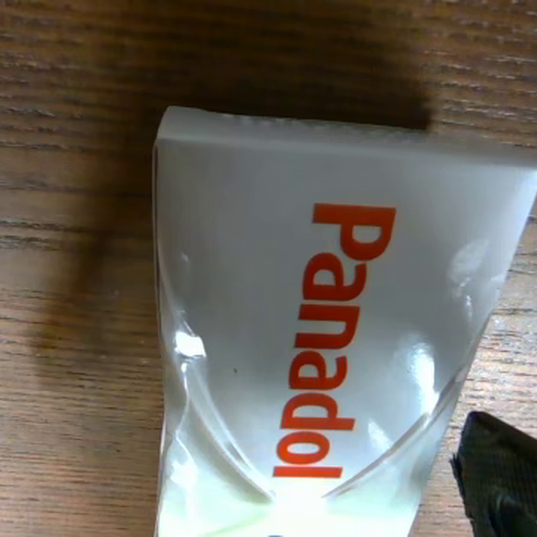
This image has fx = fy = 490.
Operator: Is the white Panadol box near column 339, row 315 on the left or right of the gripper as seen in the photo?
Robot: right
